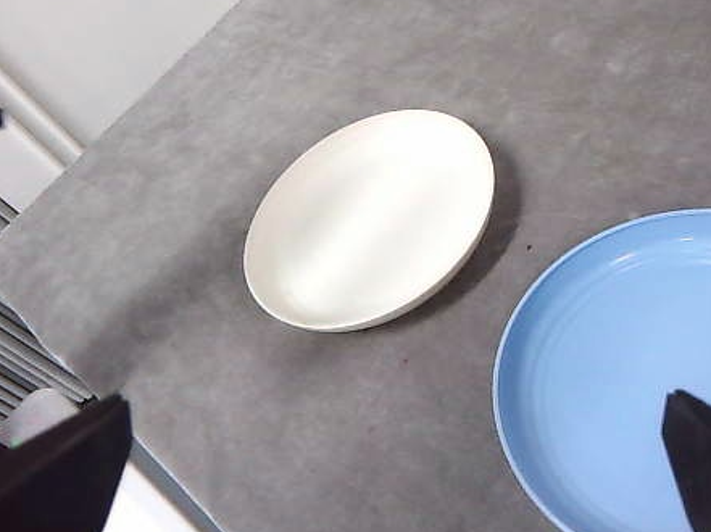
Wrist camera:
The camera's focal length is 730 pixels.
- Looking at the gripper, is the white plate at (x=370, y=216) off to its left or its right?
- Left.
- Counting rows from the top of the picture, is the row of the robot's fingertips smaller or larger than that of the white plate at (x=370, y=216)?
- Larger.
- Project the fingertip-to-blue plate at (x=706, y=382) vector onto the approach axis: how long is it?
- 21.5 cm.
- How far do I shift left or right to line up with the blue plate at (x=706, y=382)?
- 15.7 cm to the right.
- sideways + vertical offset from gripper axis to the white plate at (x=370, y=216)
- 2.0 cm to the left; 11.0 cm down.
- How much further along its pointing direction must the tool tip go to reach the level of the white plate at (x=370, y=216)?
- 41.5 cm.
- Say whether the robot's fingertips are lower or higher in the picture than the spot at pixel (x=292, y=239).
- Lower.
